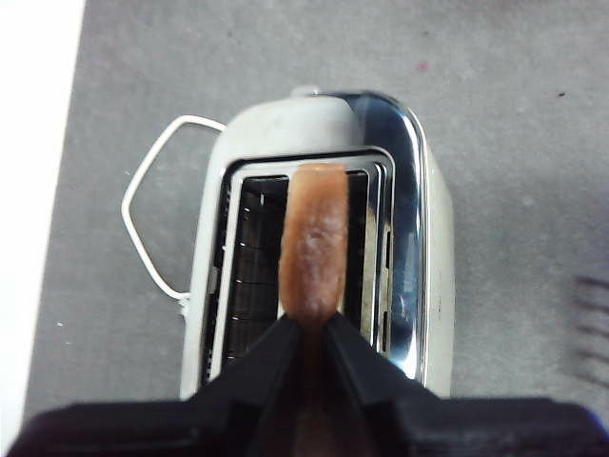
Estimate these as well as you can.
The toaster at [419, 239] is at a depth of 9.6 in.
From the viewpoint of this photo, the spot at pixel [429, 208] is 10.0 in away.
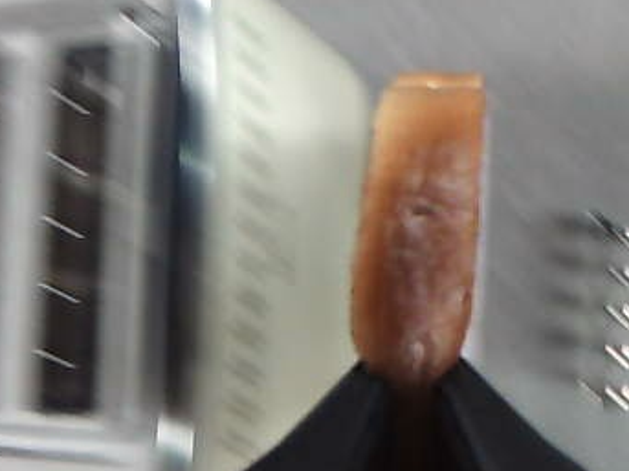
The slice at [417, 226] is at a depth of 4.5 in.
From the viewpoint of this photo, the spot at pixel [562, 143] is 16.8 in away.
